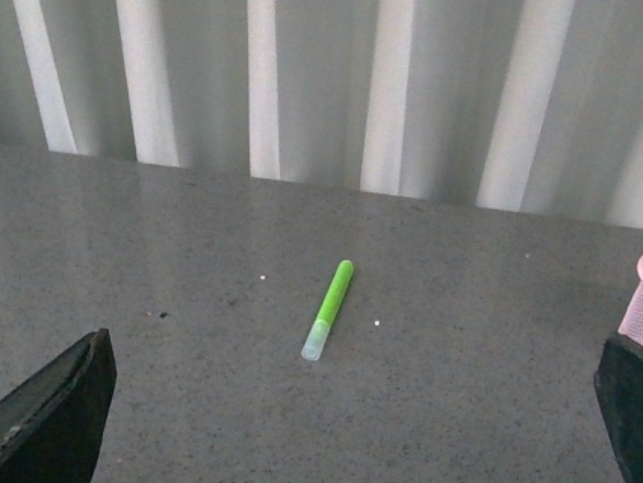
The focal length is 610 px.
Length of the straight line joining the point at (577, 126) and the point at (394, 403) (cm)? Somewhere around 40.8 centimeters.
Could you check which is nearer to the camera, the point at (195, 40) or the point at (394, 403)? The point at (394, 403) sits closer.
Of the point at (545, 342) and the point at (489, 114), which one is farther from the camera? The point at (489, 114) lies farther out.
